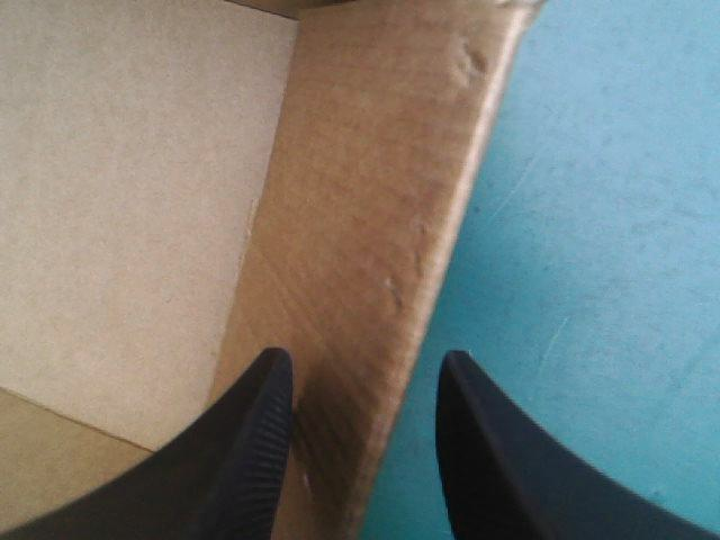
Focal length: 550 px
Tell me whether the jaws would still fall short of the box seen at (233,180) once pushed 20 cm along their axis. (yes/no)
No.
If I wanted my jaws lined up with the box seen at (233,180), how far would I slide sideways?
Something like 48 mm left.
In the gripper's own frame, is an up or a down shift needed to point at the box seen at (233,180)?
Move up.
